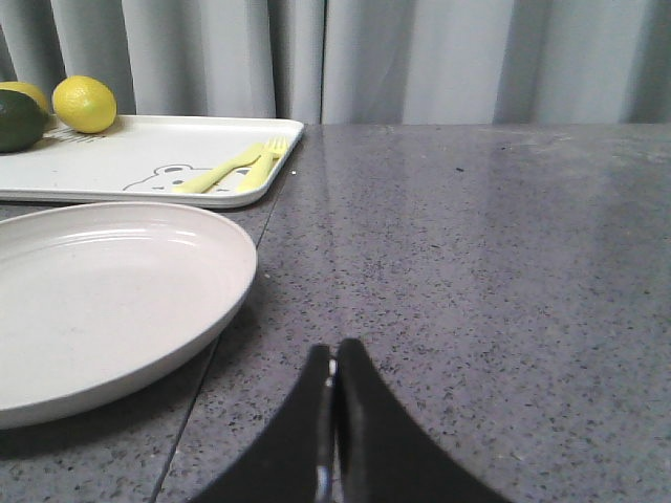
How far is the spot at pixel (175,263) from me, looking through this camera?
I'd estimate 32.7 cm.
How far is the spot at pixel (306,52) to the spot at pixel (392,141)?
approx 16.5 cm
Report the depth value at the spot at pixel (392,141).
It's roughly 60.6 cm from the lens.
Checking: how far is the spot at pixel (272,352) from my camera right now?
It's roughly 25.2 cm from the lens.
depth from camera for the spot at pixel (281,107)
Somewhere near 70.5 cm.
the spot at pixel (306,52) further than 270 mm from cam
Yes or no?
yes
